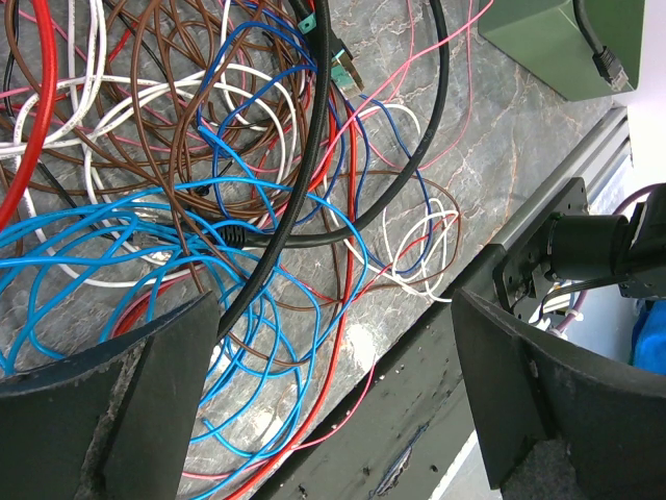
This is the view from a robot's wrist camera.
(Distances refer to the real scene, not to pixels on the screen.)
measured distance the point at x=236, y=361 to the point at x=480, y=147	250 mm
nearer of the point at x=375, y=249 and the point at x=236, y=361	The point at x=236, y=361
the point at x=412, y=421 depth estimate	283 mm
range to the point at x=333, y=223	229 mm
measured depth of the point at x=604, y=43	414 mm
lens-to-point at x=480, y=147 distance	325 mm
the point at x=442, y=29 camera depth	263 mm
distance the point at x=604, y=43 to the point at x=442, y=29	264 mm
